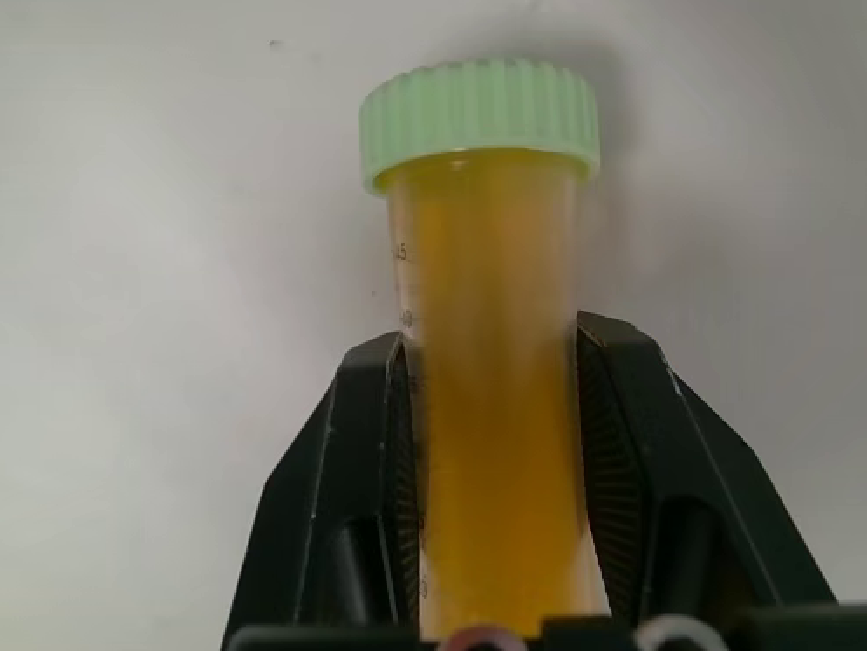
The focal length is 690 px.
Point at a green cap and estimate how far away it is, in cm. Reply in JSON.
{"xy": [480, 116], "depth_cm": 8.2}
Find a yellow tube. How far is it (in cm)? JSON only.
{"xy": [491, 409], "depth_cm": 8.5}
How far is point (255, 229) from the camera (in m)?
0.115
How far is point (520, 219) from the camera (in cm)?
8.4
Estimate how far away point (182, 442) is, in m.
0.118
